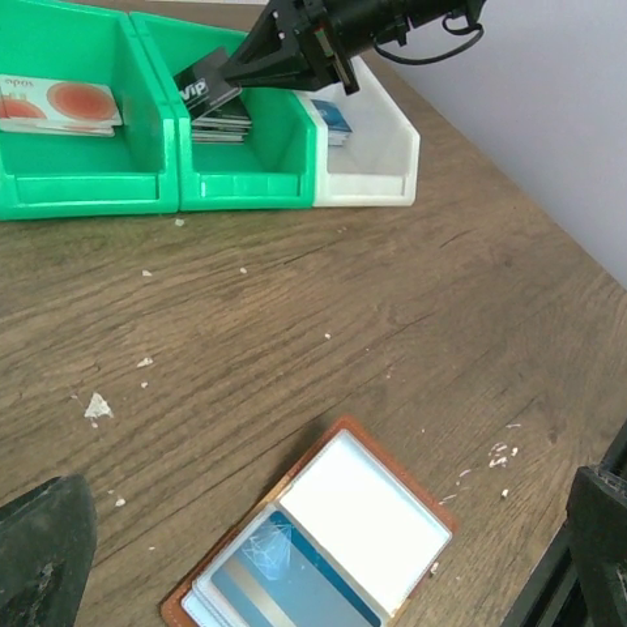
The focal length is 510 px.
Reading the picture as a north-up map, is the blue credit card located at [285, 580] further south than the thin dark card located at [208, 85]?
yes
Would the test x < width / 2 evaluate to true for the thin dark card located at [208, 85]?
yes
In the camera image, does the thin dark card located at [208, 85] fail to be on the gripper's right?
yes
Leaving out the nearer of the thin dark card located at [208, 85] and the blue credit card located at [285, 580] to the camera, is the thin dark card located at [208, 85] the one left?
yes
